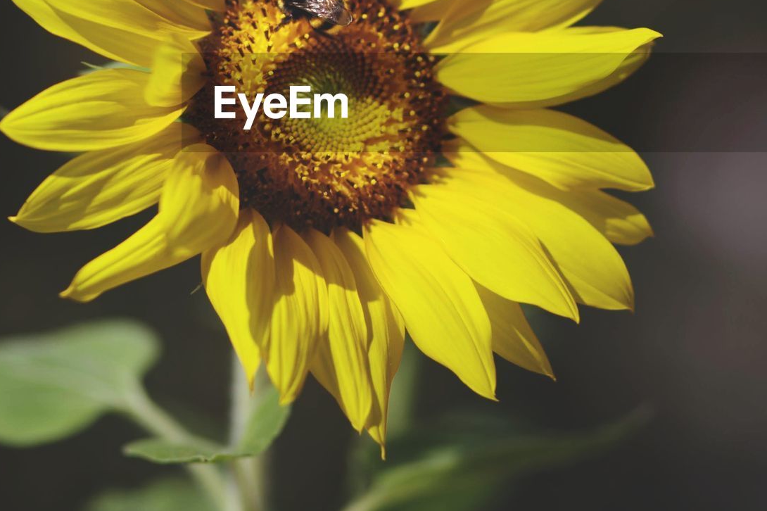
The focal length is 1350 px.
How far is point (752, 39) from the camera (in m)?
0.367
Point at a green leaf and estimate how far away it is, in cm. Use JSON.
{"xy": [37, 381], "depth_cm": 30.8}
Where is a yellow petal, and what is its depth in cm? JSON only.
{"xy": [544, 65], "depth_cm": 24.4}
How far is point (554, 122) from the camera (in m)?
0.249
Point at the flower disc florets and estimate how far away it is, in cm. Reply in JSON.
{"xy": [325, 146], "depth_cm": 26.0}
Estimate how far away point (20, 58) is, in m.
0.385
